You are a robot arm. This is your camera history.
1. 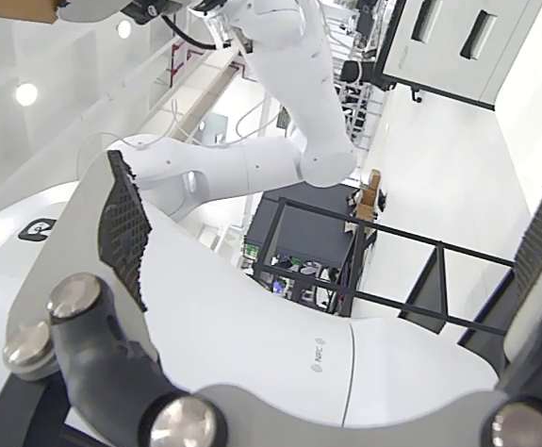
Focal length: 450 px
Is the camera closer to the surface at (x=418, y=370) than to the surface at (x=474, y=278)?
Yes.
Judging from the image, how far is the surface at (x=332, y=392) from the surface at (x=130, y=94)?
About 6.34m.
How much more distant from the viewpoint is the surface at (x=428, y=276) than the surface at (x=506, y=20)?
About 1.15m.
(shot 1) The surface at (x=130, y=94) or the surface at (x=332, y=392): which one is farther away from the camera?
The surface at (x=130, y=94).
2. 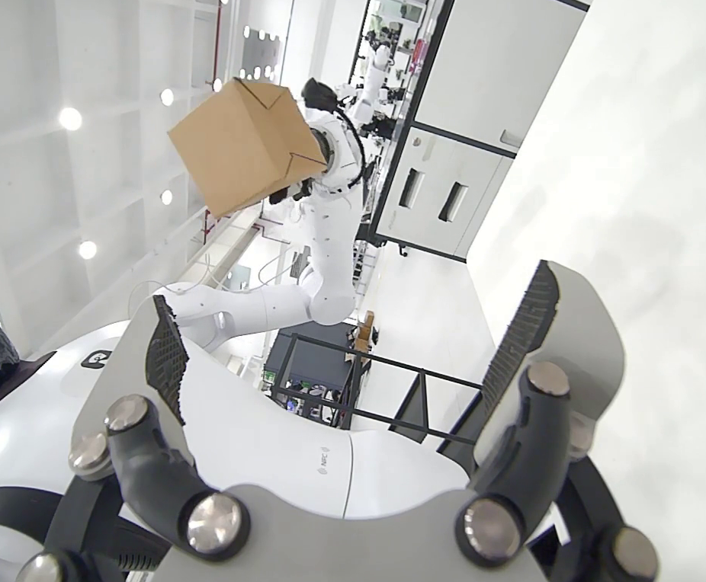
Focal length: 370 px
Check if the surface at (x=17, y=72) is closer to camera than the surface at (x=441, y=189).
No.
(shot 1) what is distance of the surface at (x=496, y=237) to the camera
About 2.59m.
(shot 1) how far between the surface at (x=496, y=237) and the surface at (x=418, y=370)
About 2.39m.
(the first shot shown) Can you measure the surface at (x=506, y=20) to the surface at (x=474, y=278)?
About 2.07m.
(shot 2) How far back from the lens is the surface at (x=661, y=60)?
About 0.38m.
